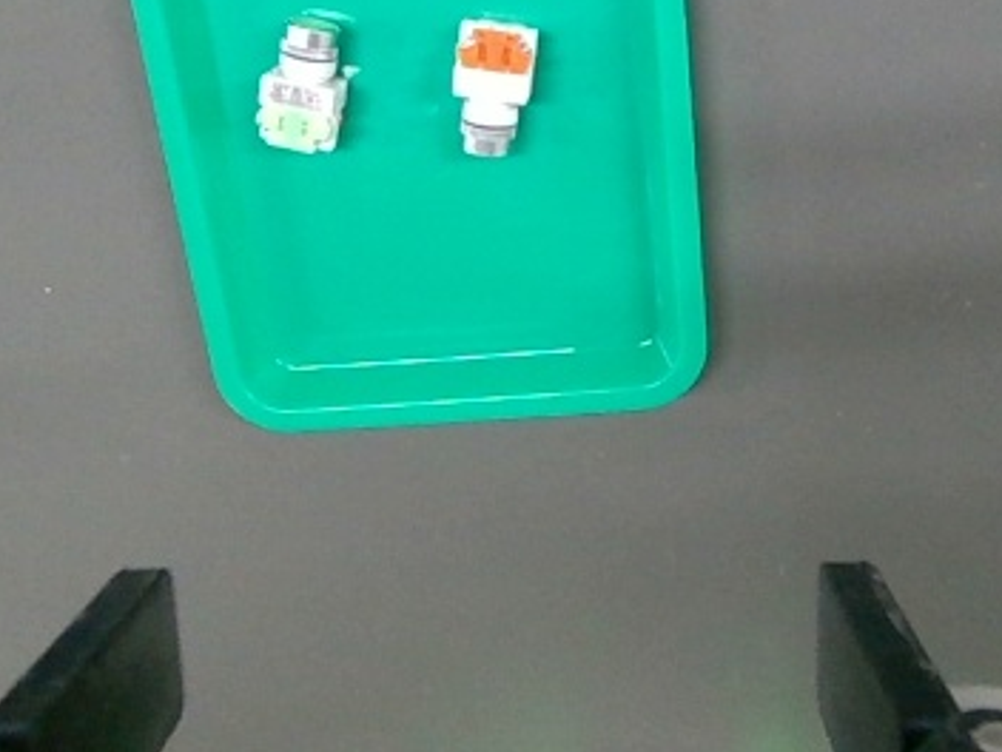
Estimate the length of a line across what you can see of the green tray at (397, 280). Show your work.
Physical size ≈ 26.3 cm
Opposite edges: (158, 122), (687, 62)
Size in pixels = √((687 − 158)² + (122 − 62)²) = 532 px
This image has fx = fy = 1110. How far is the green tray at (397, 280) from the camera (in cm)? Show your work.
Depth = focal length × physical size ÷ size in pixels = 1110 × 26.3 ÷ 532 = 54.9 cm
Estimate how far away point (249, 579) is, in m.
0.666
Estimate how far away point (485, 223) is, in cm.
58.5
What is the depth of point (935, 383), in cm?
60.0
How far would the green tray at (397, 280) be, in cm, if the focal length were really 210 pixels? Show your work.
Depth = focal length × physical size ÷ size in pixels = 210 × 26.3 ÷ 532 = 10.4 cm
